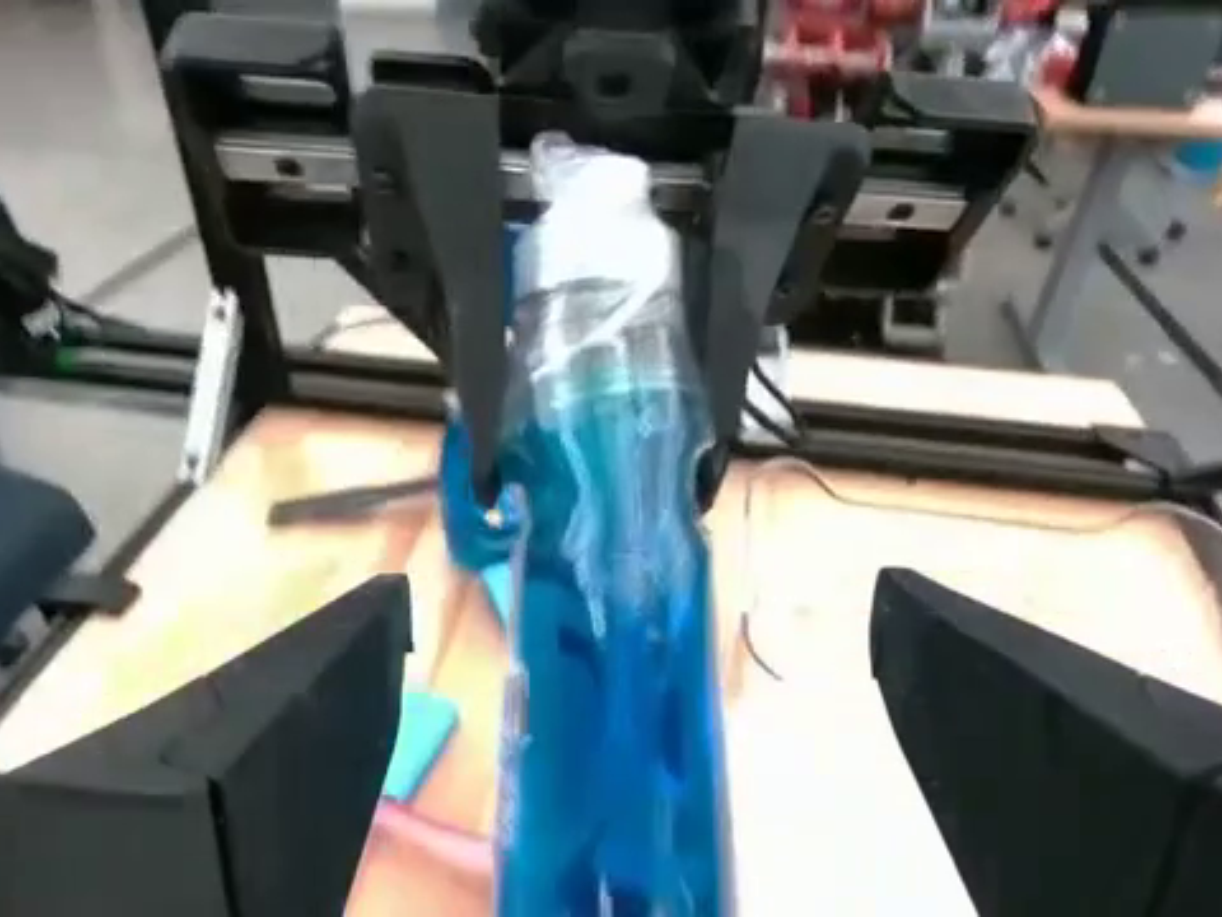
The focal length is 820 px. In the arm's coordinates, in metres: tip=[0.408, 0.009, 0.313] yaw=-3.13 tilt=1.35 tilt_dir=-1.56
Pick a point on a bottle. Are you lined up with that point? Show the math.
Bottle: pixel (614, 836)
Going straight down, the gripper lands at: (631, 621)
Error right in the image ≈ -0.002 m
Error up in the image ≈ -0.018 m
Image right, in the arm's axes = (cos(yaw), sin(yaw)) = (cos(-3.13), sin(-3.13)) = (-1.000, -0.012)
Image up, in the arm's axes = (-sin(yaw), cos(yaw)) = (0.012, -1.000)
Move = error right × image right + error up × image up = -0.002 × (-1.000, -0.012) + (-0.018) × (0.012, -1.000) = (0.002, 0.018) m
Goal = tip + move = (0.408, 0.009) + (0.002, 0.018) = (0.410, 0.027) m
Length of the move = √(0.002² + 0.018²) = 0.018 m
Lined up (within 0.02 m)? 0.018 < 0.02, so yes
